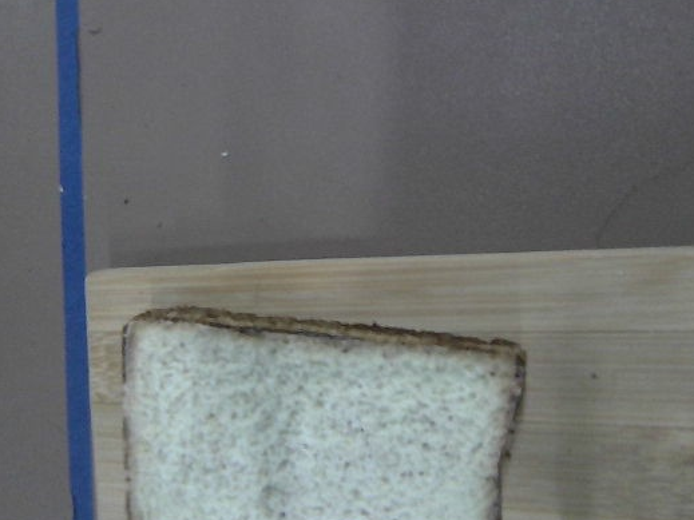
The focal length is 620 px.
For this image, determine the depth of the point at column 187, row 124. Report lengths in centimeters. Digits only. 20
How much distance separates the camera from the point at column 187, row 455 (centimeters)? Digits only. 17
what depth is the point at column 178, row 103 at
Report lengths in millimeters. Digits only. 204
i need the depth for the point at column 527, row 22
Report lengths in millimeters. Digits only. 166
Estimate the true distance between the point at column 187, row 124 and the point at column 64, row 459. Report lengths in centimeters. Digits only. 13
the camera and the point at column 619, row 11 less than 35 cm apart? yes
